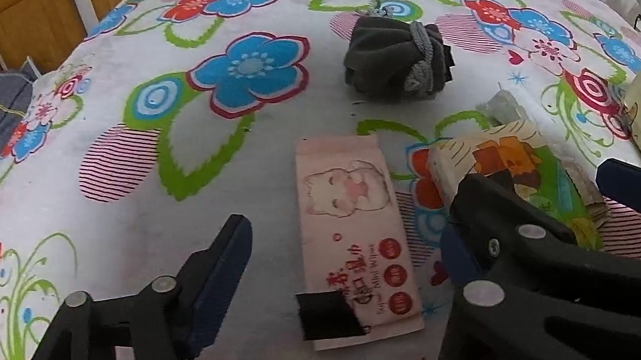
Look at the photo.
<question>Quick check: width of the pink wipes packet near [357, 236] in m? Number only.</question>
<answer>0.040</answer>
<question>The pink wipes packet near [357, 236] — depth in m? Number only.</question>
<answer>0.120</answer>
